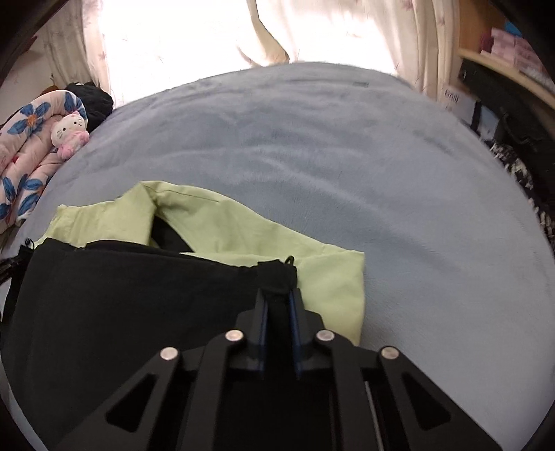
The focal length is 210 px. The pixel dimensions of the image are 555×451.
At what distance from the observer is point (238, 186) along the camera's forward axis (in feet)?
0.707

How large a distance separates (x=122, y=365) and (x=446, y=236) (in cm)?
27.7

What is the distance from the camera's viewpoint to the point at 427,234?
0.513 feet

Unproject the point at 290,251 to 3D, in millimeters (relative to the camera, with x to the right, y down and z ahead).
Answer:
(9, 10, 157)

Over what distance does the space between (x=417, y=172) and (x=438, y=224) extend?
80 mm

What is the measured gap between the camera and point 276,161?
235 mm

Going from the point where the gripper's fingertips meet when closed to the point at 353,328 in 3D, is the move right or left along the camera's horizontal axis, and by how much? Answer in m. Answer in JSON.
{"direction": "right", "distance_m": 0.043}

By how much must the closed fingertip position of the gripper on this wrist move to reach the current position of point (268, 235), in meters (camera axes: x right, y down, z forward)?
(-0.009, -0.038, 0.035)

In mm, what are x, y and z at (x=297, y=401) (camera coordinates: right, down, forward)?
(10, 86, 87)

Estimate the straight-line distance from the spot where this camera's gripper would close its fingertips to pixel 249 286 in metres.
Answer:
0.020

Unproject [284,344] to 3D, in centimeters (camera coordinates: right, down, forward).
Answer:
(0.3, 5.6, 10.0)

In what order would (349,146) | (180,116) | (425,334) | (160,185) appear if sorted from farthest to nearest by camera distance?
(180,116) > (349,146) > (160,185) > (425,334)

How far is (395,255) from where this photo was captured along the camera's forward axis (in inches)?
5.90

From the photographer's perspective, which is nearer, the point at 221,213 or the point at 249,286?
the point at 249,286

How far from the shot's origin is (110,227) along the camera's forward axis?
0.521ft

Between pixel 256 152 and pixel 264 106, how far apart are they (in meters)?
0.171

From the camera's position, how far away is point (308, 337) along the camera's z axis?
0.077m

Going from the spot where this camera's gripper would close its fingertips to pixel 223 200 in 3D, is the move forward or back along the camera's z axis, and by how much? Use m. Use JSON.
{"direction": "forward", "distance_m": 0.046}

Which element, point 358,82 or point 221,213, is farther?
point 358,82

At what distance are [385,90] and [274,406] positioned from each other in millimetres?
625

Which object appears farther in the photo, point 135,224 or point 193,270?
point 135,224

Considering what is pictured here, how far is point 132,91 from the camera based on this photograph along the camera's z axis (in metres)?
0.734

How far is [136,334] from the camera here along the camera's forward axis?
0.106 m

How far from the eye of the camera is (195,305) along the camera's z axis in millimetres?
123

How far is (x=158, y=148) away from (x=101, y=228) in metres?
0.209

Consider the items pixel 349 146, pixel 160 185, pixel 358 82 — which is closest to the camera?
pixel 160 185

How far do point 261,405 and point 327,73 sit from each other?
75.3cm
